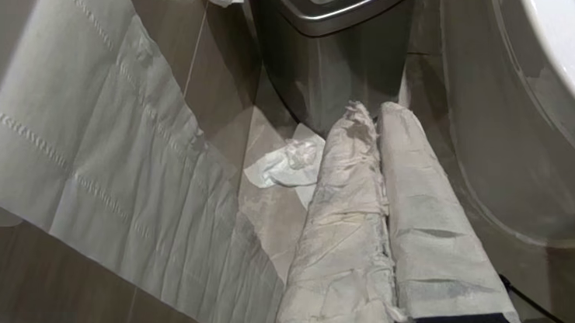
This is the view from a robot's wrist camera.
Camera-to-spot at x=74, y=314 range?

approx. 36.9cm

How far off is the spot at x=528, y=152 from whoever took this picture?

approx. 55.7cm

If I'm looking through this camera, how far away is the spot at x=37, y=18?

approx. 17.2cm

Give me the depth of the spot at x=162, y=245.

approx. 28.1cm

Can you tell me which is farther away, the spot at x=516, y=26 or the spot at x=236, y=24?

the spot at x=236, y=24

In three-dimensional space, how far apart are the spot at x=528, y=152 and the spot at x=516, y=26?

approx. 19.7cm

